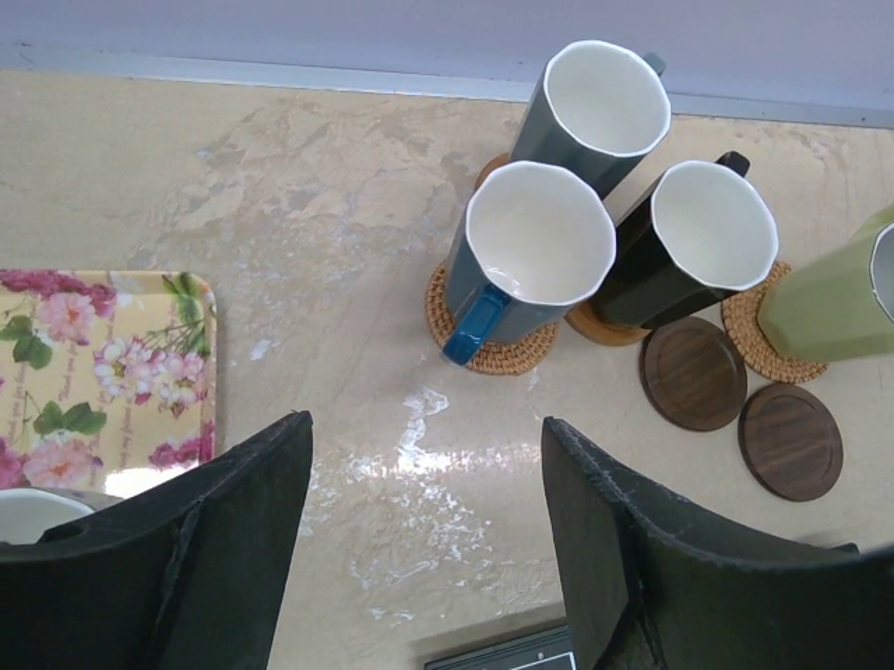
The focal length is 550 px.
To back away from the woven coaster located at (741,310), should the gripper move toward the right or left side of the image? left
From the camera's view, which side of the gripper, left or right, is the same side the light blue cup is on? right
After spinning the image half a turn, is the woven coaster located at (741,310) on the left-hand side? yes
